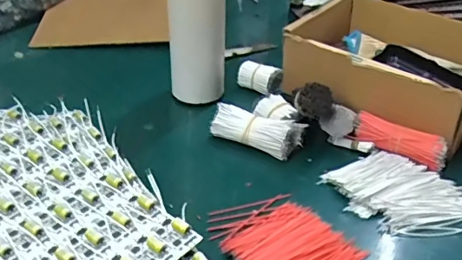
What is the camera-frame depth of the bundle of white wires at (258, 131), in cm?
53.3
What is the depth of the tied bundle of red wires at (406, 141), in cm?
52.0
